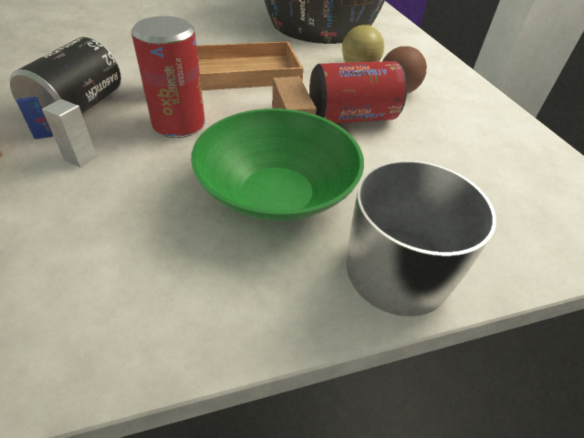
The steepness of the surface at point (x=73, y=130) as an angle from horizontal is 90°.
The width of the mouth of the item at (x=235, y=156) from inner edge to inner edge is 16 centimetres.
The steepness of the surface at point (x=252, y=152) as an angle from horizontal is 41°.
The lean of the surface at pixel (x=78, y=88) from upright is 16°.
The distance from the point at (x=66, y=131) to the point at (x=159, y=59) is 12 centimetres.
